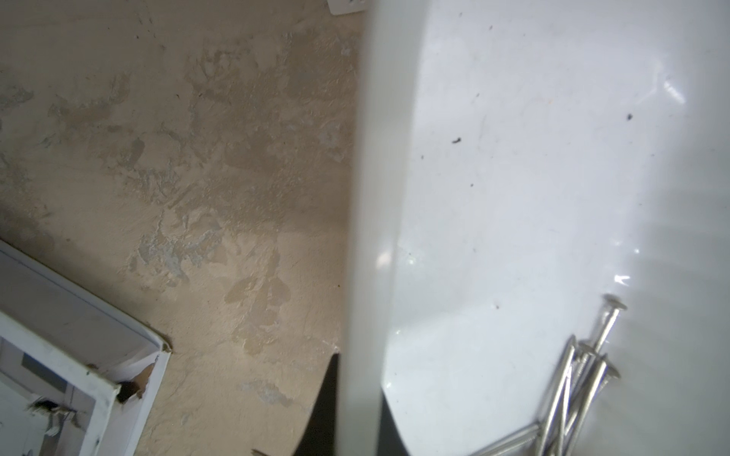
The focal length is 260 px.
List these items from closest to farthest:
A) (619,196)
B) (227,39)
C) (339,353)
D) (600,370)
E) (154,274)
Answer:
(339,353) < (619,196) < (600,370) < (227,39) < (154,274)

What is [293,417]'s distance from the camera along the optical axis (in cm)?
18.4

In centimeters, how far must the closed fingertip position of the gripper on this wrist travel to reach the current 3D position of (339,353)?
0.9

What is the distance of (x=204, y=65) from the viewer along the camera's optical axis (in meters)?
0.170

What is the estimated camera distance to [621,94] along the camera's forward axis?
10.2 cm

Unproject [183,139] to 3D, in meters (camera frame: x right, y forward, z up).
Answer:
(-0.119, 0.176, 0.054)

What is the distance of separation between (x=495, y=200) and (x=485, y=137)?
0.025m

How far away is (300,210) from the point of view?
171 millimetres

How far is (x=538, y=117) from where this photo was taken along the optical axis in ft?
0.330

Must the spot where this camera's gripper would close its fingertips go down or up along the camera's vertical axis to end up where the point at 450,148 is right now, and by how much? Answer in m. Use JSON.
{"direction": "up", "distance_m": 0.078}

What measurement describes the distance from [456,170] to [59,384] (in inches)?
9.91

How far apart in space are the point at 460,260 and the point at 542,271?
0.044m

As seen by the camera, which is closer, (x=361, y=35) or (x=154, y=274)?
(x=361, y=35)

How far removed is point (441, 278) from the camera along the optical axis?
114 mm

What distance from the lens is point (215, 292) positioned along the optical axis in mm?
183

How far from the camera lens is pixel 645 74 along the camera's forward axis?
102 millimetres

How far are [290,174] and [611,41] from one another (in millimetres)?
162

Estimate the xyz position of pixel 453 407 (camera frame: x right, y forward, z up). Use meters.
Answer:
(0.050, 0.133, -0.091)

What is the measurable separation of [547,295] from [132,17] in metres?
0.299

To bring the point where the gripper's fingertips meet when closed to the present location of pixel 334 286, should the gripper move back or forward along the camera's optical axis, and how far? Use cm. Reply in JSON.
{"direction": "forward", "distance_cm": 7.7}

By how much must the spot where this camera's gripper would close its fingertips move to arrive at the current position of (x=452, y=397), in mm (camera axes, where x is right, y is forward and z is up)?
(49, 36, -34)

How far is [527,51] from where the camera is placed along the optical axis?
94mm

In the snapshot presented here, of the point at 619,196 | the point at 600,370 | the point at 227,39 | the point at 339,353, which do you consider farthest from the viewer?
the point at 227,39

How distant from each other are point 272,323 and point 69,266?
6.48 inches

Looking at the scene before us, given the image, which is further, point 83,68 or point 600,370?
point 83,68

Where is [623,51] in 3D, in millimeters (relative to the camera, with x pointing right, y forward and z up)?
(103, 98, 62)

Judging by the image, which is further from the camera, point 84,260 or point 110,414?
point 84,260
